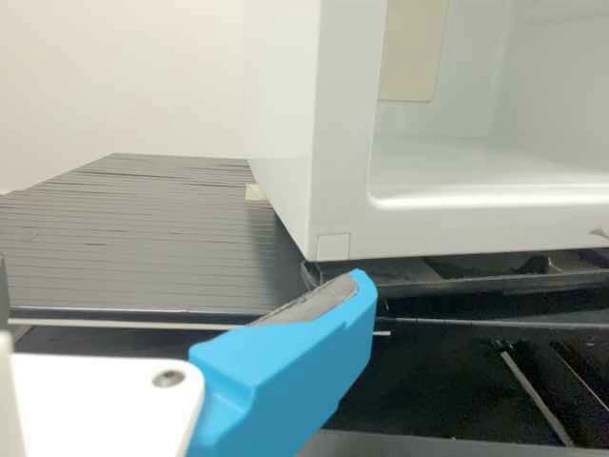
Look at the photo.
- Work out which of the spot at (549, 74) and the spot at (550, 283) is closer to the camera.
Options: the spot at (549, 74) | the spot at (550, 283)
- the spot at (550, 283)
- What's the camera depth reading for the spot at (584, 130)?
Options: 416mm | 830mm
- 416mm
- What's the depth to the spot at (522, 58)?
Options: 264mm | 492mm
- 492mm
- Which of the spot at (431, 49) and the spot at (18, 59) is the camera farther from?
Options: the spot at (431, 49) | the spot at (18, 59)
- the spot at (18, 59)
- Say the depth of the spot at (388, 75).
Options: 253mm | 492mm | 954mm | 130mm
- 492mm
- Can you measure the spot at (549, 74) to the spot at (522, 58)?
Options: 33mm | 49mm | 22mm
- 49mm
